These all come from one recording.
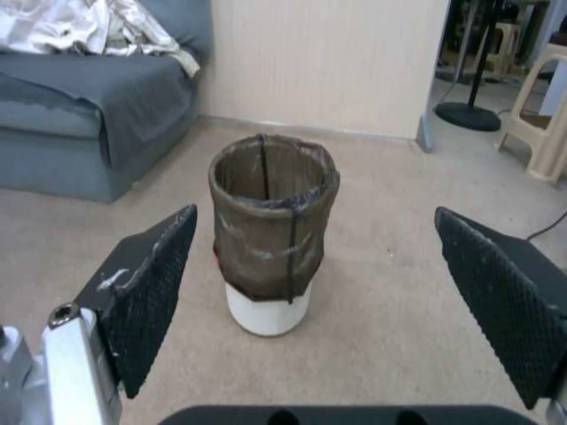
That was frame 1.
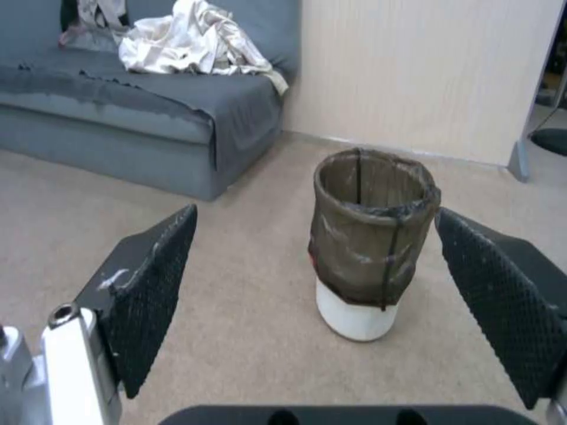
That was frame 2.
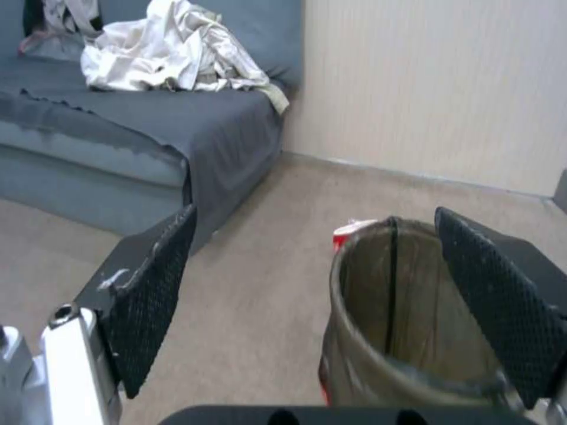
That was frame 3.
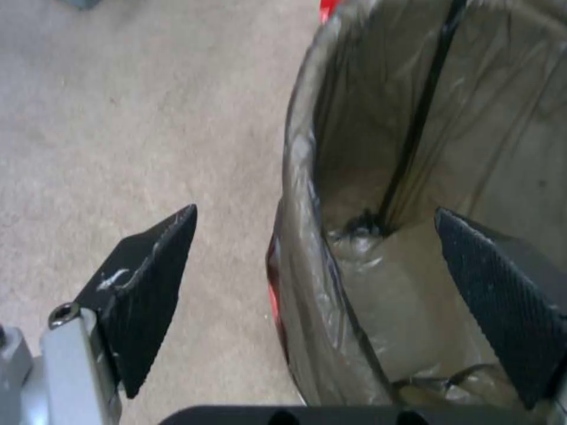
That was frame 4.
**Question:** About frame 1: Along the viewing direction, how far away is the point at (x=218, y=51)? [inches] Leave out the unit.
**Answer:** 55.9

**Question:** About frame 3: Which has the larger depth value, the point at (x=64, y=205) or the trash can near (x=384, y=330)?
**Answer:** point at (x=64, y=205)

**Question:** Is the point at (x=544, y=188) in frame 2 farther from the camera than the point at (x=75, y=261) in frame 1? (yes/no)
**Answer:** yes

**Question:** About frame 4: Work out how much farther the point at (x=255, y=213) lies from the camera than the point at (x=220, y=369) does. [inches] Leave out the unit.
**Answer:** 3.0

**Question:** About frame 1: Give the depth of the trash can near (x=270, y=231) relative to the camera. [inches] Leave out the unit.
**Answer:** 18.8

